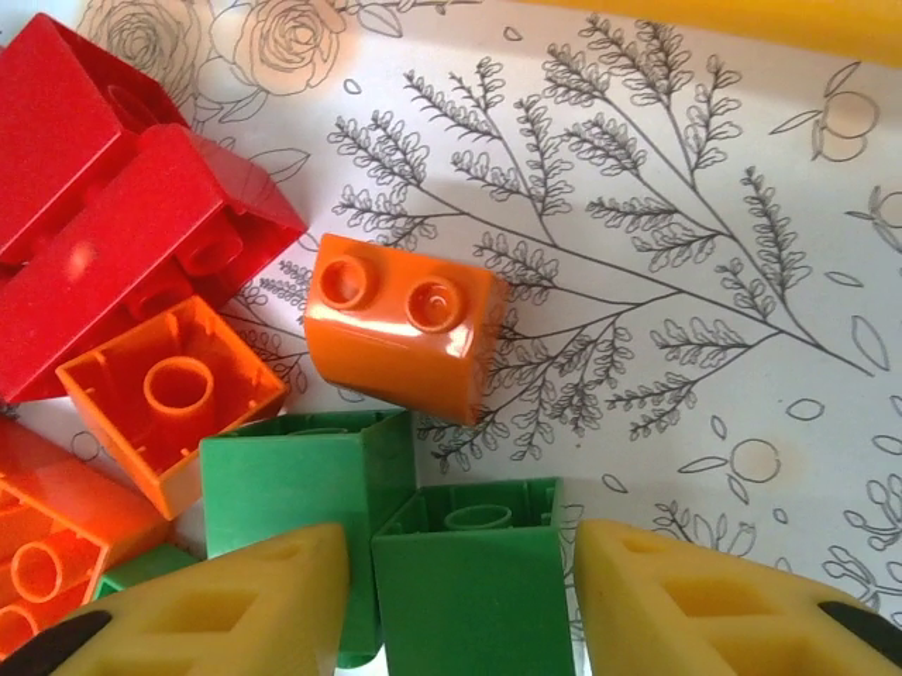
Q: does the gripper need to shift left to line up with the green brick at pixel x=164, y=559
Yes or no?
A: yes
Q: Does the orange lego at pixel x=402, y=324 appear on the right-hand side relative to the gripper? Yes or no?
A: no
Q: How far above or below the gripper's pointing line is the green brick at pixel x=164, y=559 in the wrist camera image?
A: down: 30 mm
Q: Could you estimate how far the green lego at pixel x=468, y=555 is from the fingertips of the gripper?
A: around 6 mm
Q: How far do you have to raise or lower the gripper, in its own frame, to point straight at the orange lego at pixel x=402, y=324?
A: up: 34 mm
